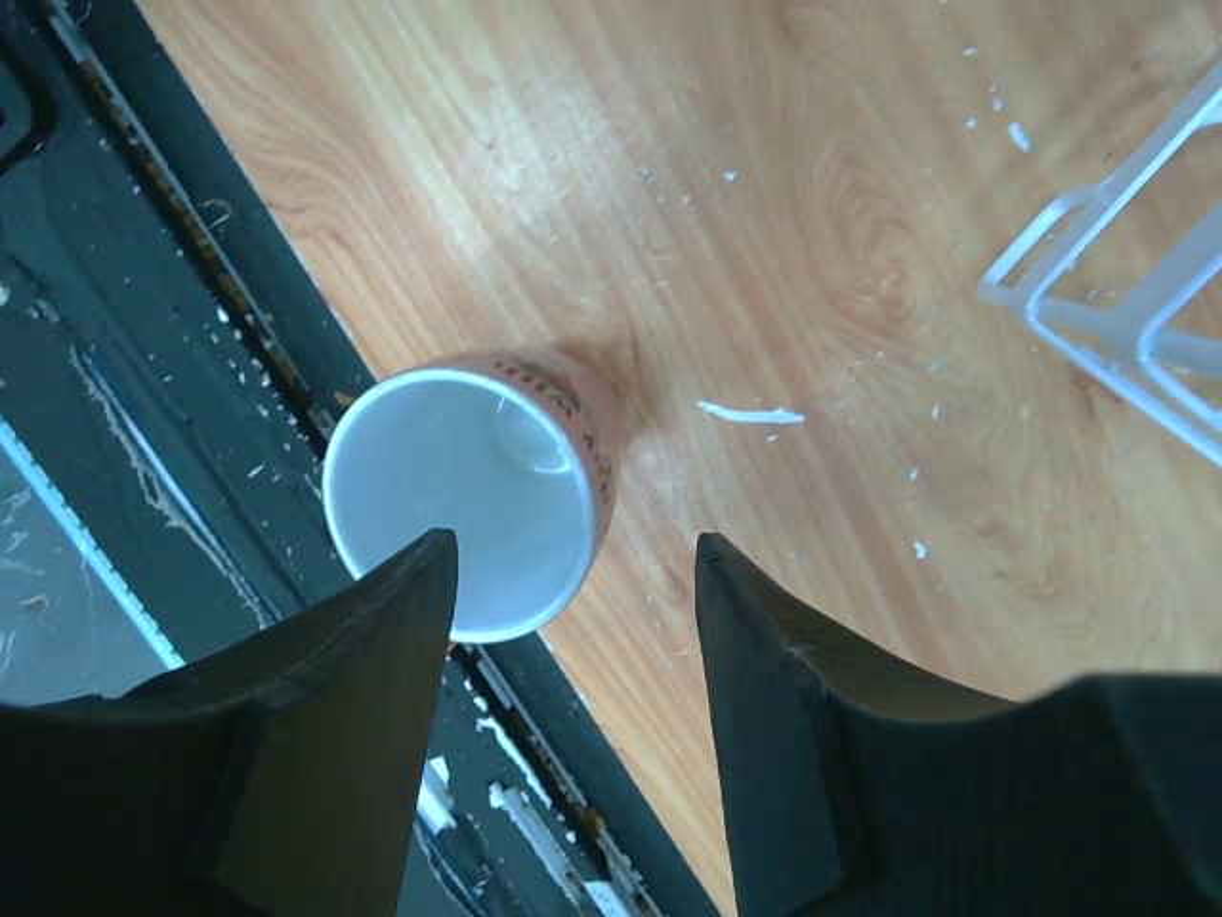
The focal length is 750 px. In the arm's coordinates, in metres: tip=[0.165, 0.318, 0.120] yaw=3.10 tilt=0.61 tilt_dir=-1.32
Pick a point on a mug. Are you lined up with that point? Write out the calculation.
Mug: pixel (493, 447)
Where the gripper would land if lowered vertically: (592, 519)
Offset right in the picture ≈ -0.046 m
Offset up in the picture ≈ -0.004 m
Picture right, in the arm's axes = (cos(yaw), sin(yaw)) = (cos(3.10), sin(3.10)) = (-0.999, 0.042)
Picture up, in the arm's axes = (-sin(yaw), cos(yaw)) = (-0.042, -0.999)
Move = offset right × picture right + offset up × picture up = -0.046 × (-0.999, 0.042) + (-0.004) × (-0.042, -0.999) = (0.046, 0.002) m
Target = tip + move = (0.165, 0.318) + (0.046, 0.002) = (0.211, 0.320) m
Length of the move = √(0.046² + 0.002²) = 0.046 m
Lined up (within 0.02 m)? 0.046 ≥ 0.02, so no
